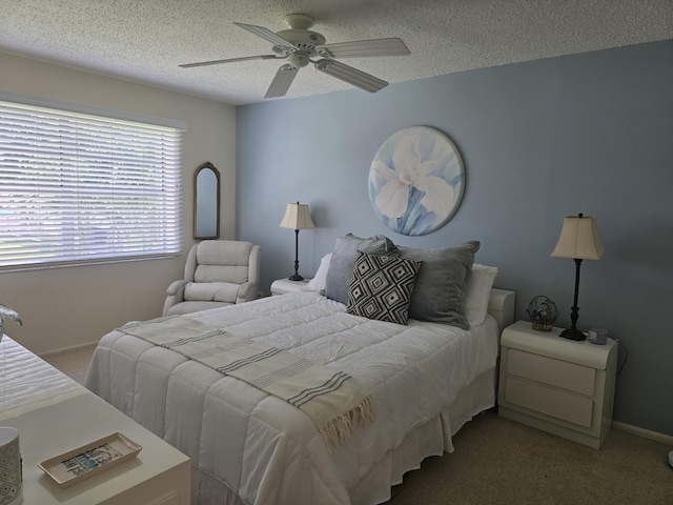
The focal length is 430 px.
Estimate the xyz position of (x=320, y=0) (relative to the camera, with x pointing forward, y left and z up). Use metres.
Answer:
(2.15, 0.08, 1.26)

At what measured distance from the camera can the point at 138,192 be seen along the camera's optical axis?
417 centimetres

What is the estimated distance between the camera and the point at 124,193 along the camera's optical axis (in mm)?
4062

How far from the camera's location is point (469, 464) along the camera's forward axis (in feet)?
7.76

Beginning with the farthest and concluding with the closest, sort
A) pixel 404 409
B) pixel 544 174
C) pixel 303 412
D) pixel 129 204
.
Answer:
pixel 129 204 > pixel 544 174 > pixel 404 409 > pixel 303 412

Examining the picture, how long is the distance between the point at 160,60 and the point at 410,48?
6.14 ft

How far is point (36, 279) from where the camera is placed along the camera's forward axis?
11.6ft

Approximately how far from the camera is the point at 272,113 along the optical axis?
4598 millimetres

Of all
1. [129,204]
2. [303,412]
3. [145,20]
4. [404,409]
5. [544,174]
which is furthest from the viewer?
[129,204]

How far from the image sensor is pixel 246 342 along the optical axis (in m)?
2.24

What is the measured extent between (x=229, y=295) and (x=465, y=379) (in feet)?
7.74

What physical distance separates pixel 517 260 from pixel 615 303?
66cm

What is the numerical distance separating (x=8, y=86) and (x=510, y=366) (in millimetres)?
4176

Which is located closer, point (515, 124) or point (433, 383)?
point (433, 383)

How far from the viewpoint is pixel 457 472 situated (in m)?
2.29

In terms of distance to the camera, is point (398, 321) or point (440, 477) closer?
point (440, 477)

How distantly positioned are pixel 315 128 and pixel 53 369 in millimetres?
3192

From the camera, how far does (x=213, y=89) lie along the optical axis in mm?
4168

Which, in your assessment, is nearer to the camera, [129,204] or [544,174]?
[544,174]

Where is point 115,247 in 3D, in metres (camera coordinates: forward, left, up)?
(4.04, 2.08, 0.04)

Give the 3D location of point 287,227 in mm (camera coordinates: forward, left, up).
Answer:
(4168, 474, 239)

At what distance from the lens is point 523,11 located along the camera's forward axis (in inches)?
87.2

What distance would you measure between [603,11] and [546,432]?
243cm
